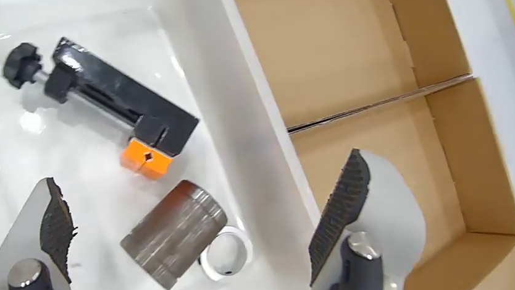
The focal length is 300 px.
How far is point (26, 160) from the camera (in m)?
0.23
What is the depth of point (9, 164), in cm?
22.3
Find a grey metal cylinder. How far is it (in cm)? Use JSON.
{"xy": [180, 227], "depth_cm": 21.4}
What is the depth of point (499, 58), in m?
1.50
